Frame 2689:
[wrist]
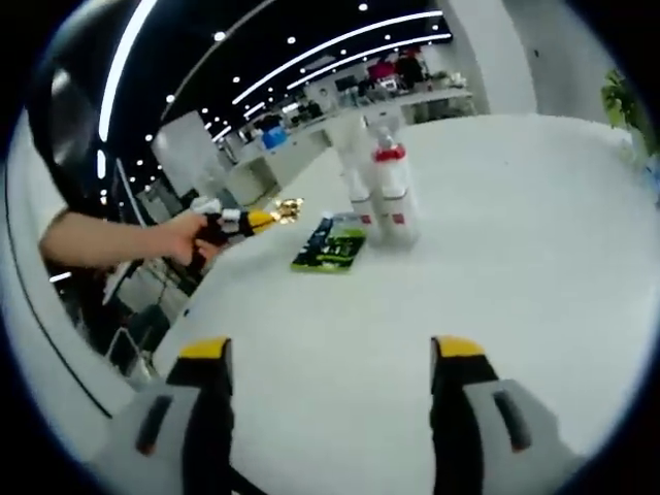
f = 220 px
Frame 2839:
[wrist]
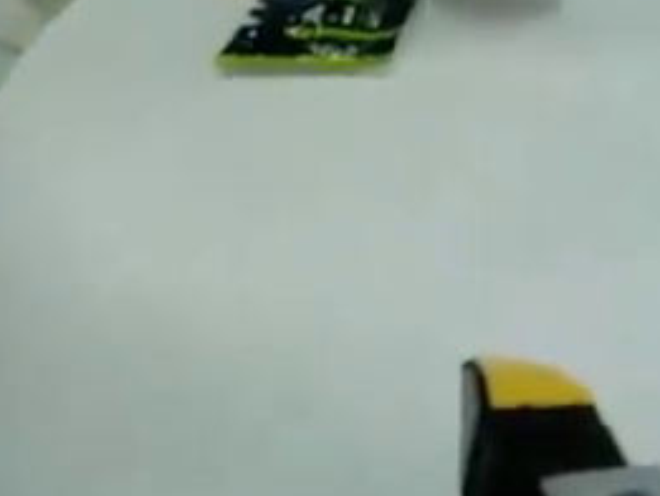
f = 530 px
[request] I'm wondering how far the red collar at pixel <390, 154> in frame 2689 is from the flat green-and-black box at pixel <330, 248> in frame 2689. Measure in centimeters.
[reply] 18.0
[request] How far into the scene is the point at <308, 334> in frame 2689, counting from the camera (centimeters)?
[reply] 24.6
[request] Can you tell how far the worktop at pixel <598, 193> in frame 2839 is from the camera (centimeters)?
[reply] 18.3
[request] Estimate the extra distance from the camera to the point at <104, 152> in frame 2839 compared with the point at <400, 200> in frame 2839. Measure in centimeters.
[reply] 8.9
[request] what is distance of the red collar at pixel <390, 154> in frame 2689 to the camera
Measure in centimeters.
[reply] 24.0
